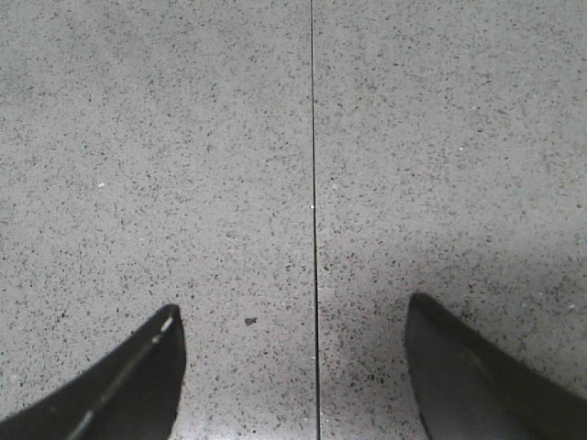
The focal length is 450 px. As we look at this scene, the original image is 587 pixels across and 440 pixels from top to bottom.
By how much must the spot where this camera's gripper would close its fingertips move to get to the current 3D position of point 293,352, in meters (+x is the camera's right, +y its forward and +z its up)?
(-0.002, 0.146, -0.051)

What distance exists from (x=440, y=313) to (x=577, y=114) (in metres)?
0.251

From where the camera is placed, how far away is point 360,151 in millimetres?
303

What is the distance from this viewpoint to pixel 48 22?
0.404 metres

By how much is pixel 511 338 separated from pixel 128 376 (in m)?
0.225

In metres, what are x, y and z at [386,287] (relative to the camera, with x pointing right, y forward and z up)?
(0.057, 0.267, -0.046)

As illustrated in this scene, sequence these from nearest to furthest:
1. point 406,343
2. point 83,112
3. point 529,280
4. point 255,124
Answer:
point 406,343 < point 529,280 < point 255,124 < point 83,112

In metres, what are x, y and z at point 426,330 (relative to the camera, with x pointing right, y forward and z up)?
(0.030, 0.099, -0.026)

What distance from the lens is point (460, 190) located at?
0.923ft

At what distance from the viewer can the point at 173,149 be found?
1.082ft

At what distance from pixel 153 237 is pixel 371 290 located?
148 mm

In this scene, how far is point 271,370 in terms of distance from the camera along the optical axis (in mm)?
261

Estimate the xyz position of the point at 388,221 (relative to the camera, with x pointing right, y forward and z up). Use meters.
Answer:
(0.061, 0.282, -0.007)

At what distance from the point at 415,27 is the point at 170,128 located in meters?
0.196

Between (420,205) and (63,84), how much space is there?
0.298 m

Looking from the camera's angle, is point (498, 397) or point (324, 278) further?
point (324, 278)

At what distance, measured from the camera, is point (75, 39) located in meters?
0.390

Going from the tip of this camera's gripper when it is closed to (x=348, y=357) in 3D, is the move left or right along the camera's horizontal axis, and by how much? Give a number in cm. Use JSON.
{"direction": "right", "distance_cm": 3.0}

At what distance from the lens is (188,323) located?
0.918 ft

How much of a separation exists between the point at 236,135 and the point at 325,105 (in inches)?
2.64

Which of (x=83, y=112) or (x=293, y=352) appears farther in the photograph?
(x=83, y=112)

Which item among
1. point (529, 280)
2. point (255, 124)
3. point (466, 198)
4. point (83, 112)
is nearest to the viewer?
point (529, 280)

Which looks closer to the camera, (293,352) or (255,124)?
(293,352)

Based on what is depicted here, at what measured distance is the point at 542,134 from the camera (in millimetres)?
286

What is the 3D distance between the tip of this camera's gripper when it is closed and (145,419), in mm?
44

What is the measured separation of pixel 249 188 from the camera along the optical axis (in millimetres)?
308

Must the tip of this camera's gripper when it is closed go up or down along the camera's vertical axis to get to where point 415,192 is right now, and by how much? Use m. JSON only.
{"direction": "up", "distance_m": 0.042}
